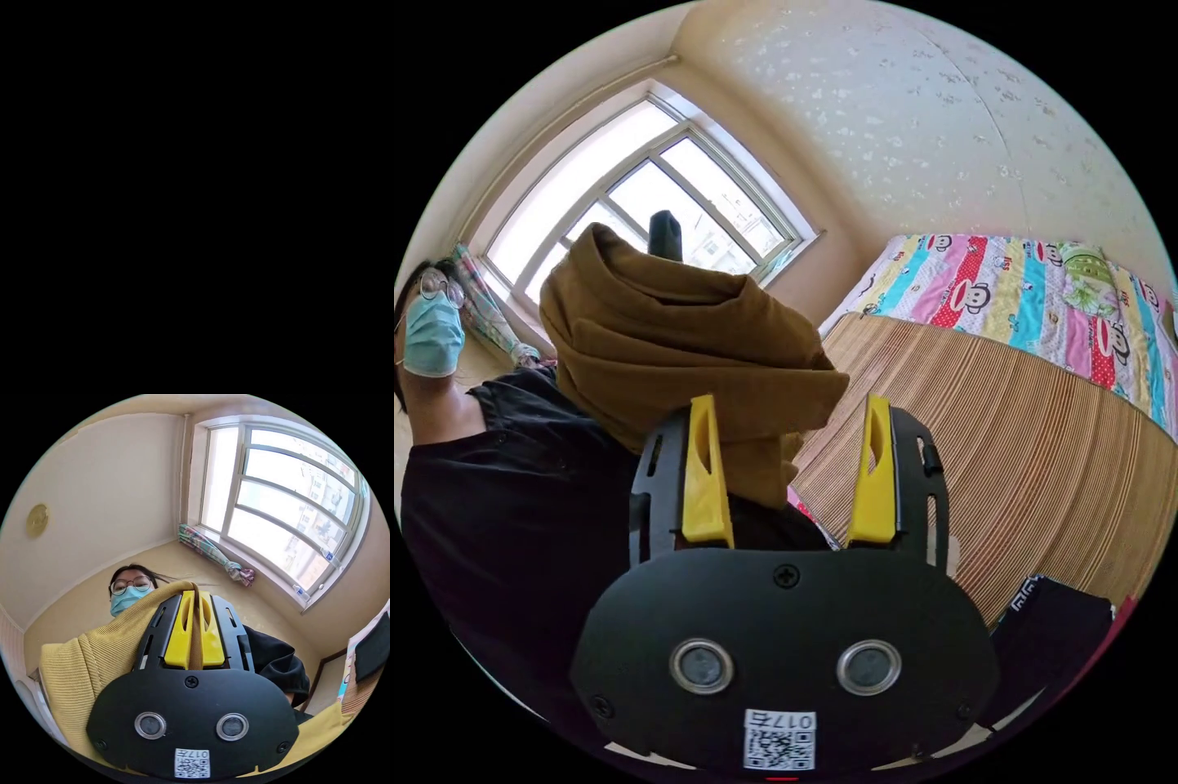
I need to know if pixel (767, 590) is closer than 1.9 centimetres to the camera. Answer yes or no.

No

